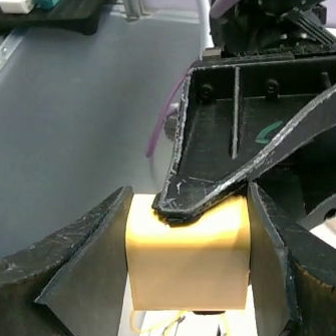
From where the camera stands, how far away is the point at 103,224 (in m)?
0.105

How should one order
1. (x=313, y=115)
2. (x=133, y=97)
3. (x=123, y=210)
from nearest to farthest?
(x=123, y=210)
(x=313, y=115)
(x=133, y=97)

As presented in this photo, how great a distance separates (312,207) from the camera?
7.13 inches

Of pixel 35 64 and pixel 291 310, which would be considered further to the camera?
pixel 35 64

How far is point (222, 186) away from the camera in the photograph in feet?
0.443

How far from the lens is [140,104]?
678 millimetres

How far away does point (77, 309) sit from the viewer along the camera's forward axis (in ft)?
0.276

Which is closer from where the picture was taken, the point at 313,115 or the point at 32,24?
the point at 313,115

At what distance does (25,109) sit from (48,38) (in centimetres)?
19.2

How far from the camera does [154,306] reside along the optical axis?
5.80 inches

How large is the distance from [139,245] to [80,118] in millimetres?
577

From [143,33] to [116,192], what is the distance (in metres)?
0.706

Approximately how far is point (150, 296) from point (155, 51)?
661 millimetres

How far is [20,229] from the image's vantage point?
1.910 feet

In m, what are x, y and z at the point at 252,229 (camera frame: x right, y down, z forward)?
(0.026, 0.019, 0.122)

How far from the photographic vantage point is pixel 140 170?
60.6 centimetres

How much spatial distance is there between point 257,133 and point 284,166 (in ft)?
0.193

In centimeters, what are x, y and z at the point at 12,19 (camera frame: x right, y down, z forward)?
(-31.8, -30.5, 81.8)

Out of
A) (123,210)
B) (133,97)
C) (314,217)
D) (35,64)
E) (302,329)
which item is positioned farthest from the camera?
(35,64)

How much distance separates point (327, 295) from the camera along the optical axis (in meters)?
0.045

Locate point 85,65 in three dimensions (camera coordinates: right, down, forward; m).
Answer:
(-0.155, -0.194, 0.753)

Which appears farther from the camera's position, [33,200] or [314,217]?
[33,200]
